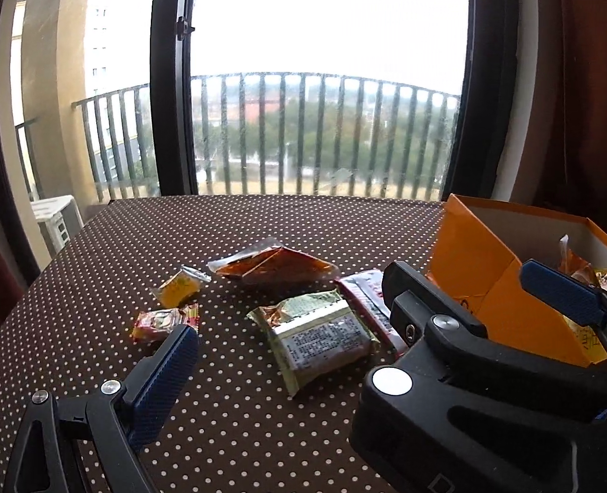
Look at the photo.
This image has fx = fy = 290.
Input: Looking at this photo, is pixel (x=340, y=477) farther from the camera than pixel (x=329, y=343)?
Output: no
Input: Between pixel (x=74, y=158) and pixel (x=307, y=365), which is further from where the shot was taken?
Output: pixel (x=74, y=158)
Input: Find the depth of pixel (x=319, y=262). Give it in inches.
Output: 12.1 inches
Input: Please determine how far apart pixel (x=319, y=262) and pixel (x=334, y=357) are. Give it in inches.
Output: 4.8 inches
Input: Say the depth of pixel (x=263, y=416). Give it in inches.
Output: 7.2 inches
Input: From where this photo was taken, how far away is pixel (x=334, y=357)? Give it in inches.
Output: 8.2 inches
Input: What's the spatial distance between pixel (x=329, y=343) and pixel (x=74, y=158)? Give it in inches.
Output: 93.6 inches
